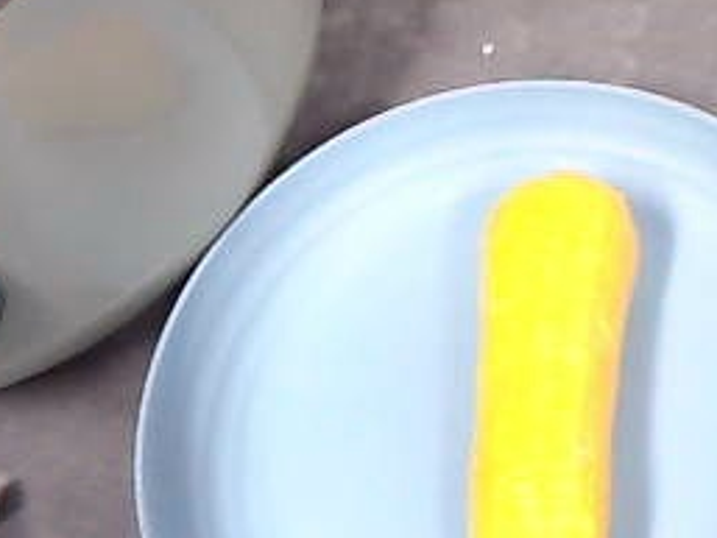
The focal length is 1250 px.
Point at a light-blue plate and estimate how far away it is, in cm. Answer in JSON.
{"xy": [308, 388], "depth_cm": 35.7}
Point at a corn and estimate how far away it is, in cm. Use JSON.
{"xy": [556, 282], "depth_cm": 31.7}
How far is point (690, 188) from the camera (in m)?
0.36
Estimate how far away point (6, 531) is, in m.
0.11
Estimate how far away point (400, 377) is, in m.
0.35
